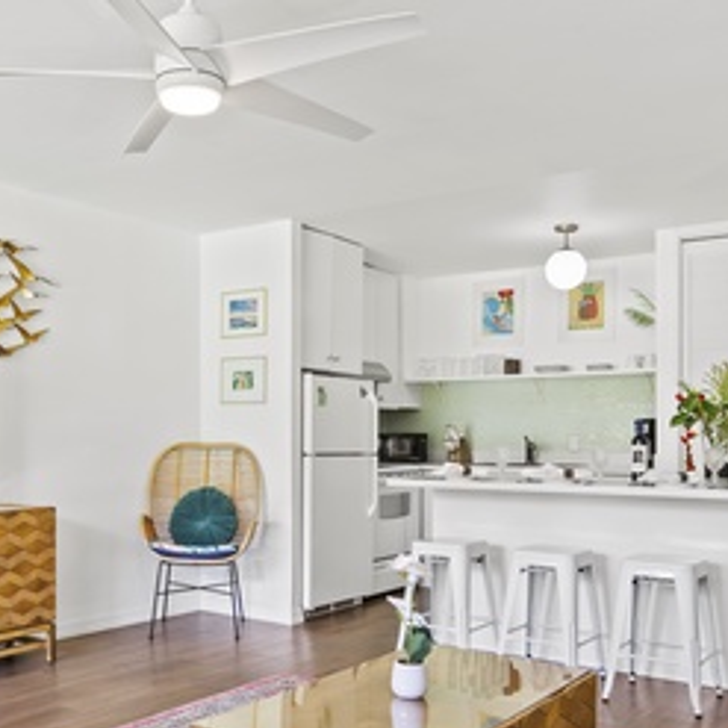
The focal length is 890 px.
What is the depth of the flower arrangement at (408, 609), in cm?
248.8
